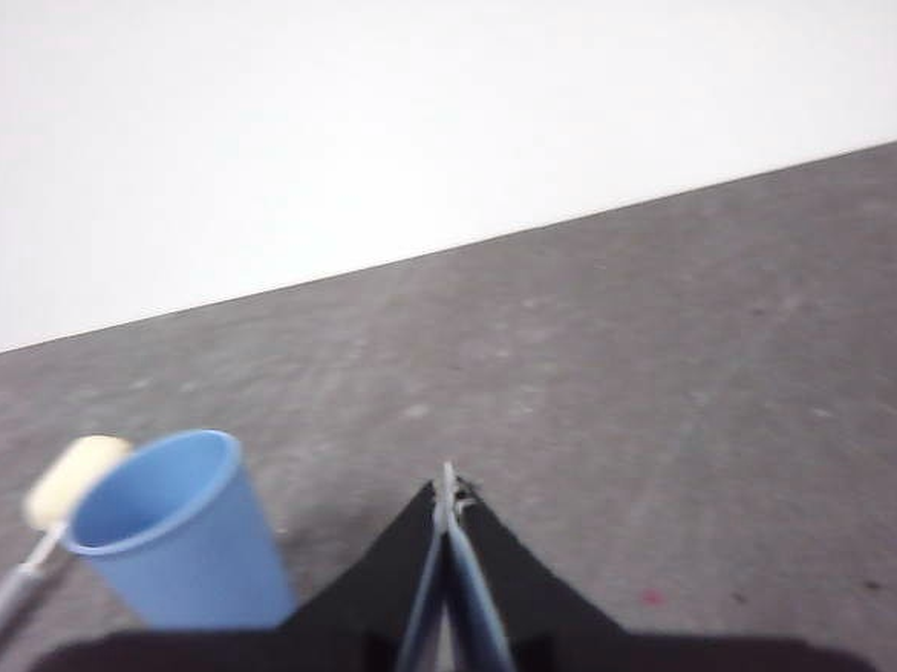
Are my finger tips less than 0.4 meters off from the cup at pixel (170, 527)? yes
